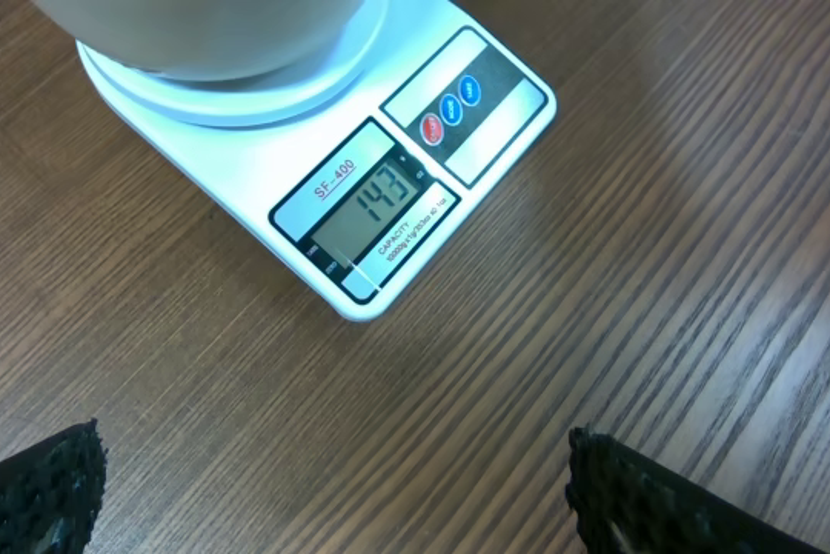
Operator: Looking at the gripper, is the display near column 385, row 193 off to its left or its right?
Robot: Right!
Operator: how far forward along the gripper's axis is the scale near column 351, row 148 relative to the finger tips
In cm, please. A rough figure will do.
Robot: 15 cm.
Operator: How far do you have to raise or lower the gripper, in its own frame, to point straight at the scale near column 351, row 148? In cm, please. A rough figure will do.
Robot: Up 3 cm.
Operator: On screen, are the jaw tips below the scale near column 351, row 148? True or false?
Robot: True.
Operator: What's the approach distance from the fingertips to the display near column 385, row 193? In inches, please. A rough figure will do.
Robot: 5 in.
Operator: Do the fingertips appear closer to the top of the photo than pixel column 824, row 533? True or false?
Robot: True.
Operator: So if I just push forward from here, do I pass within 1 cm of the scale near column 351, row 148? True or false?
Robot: false
